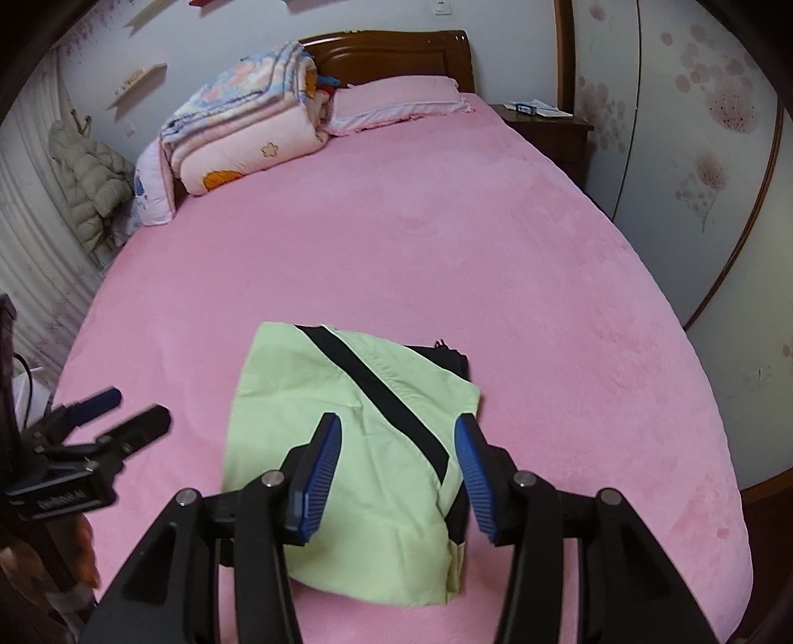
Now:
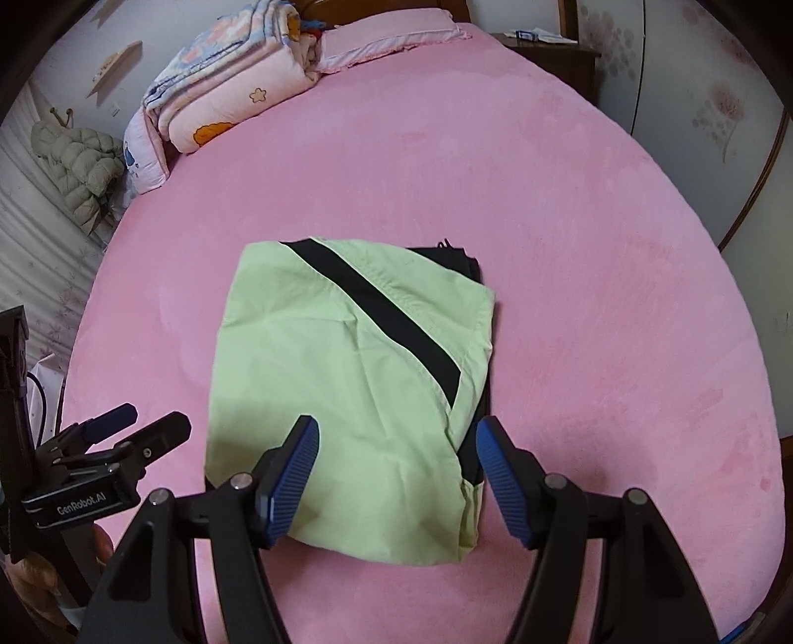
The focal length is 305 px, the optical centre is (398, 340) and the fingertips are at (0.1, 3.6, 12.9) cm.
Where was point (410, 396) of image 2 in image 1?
[408, 476]
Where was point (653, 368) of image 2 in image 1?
[614, 446]
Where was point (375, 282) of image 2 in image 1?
[380, 375]
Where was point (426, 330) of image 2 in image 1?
[422, 419]
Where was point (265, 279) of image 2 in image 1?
[280, 359]
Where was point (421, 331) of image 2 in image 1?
[417, 420]
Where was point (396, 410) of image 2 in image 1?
[396, 486]
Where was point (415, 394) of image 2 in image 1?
[412, 474]
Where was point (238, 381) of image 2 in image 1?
[251, 447]
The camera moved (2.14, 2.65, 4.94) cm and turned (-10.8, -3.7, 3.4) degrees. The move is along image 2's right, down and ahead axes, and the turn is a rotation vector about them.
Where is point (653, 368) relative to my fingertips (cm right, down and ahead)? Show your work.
Same point in image 1: (614, 446)
Lens distortion: too large to triangulate
Depth by eye ~ 19.9 cm
Right of the camera ~ 22.6 cm
Down from the camera ~ 2.5 cm
From the fingertips = (right, down, depth) - fingertips = (22.6, 2.5, 19.9) - (0.1, 3.6, 12.9) = (22.5, -1.1, 7.0) cm
Is that point where the fingertips would close? no
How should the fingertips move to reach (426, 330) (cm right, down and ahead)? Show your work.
Same point in image 1: (422, 419)
Lens distortion: too large to triangulate
Depth by eye ~ 25.6 cm
Right of the camera = (x - centre x) * depth / focal length = (426 - 398) * 25.6 / 305 = 2.4 cm
Down from the camera = (y - centre y) * depth / focal length = (330 - 340) * 25.6 / 305 = -0.8 cm
From the fingertips = (right, down, depth) - fingertips = (2.4, -0.8, 25.6) - (0.1, 3.6, 12.9) = (2.3, -4.4, 12.7) cm
Is that point where the fingertips would close? no
